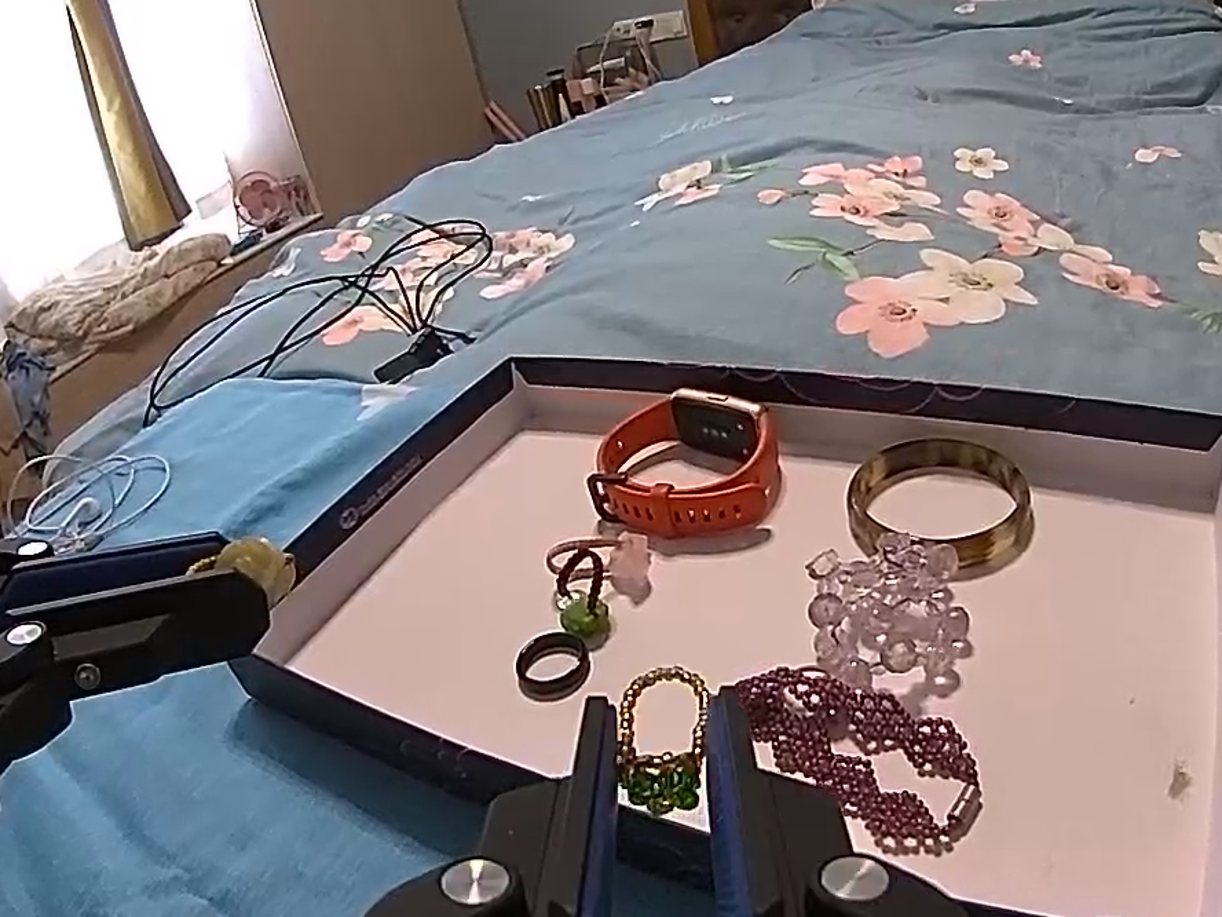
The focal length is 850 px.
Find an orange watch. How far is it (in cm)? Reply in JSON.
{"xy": [731, 427], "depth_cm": 31.2}
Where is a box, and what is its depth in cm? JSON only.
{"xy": [1113, 682], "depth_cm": 20.2}
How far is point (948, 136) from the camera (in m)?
0.860
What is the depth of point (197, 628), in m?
0.145
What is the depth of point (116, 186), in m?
2.040
